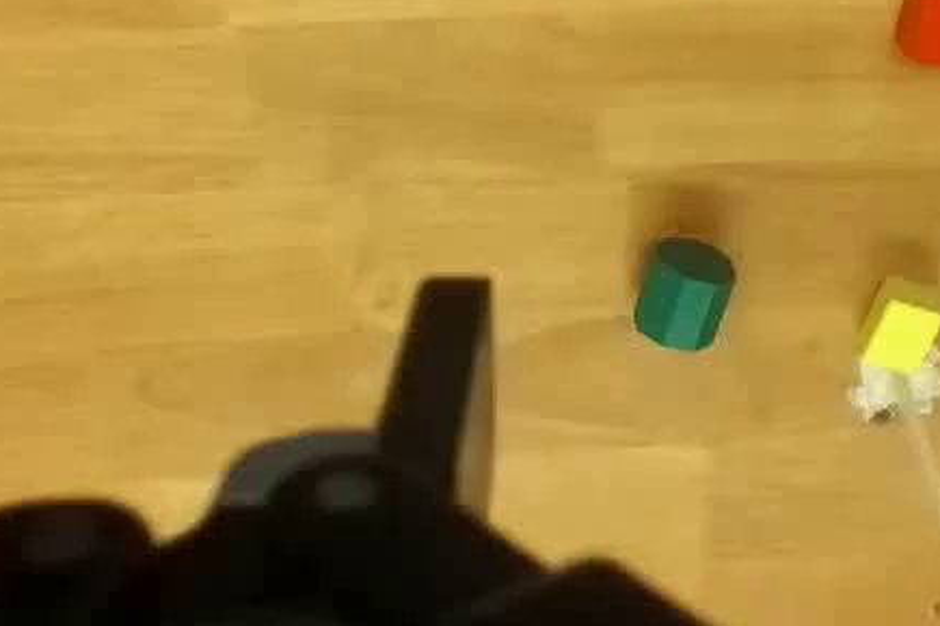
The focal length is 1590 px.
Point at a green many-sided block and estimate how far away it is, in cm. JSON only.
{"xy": [690, 275], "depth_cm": 70.3}
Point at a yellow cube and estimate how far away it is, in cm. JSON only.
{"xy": [902, 329], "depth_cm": 73.1}
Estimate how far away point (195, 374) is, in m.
0.737
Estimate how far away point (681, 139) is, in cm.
71.1
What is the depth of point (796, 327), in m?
0.760
